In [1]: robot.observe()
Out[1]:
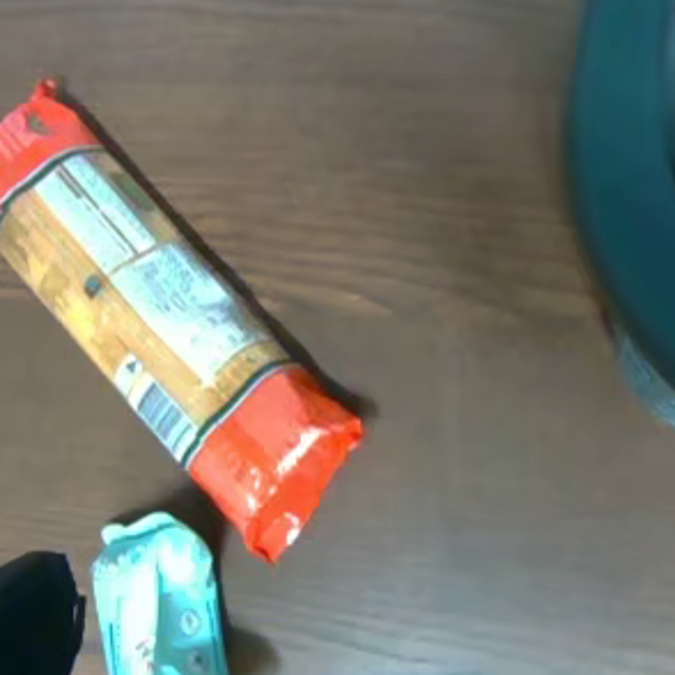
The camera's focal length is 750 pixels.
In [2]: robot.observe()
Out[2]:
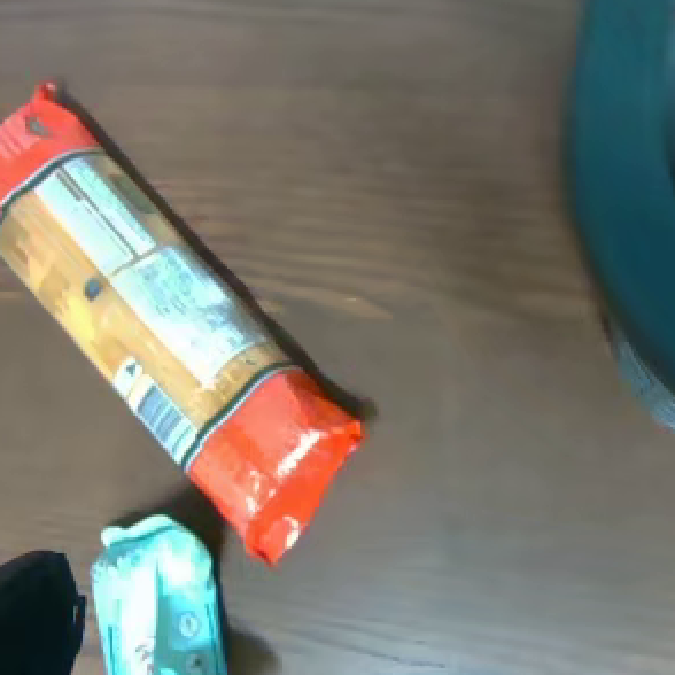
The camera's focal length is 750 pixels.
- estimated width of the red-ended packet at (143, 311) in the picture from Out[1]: 85 mm
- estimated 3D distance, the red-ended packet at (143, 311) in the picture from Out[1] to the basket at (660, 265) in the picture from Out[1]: 324 mm
